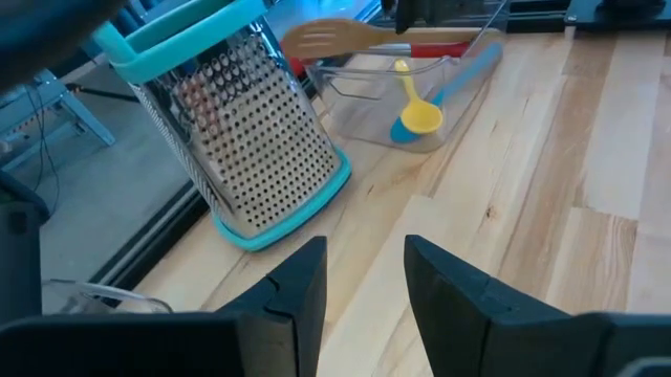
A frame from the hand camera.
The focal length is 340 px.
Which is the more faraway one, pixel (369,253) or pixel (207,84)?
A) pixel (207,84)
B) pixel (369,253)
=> B
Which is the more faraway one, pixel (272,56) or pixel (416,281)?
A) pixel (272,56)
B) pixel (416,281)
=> A
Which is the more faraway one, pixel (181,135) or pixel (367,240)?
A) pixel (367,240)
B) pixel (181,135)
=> A
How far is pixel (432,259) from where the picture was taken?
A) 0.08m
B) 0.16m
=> A
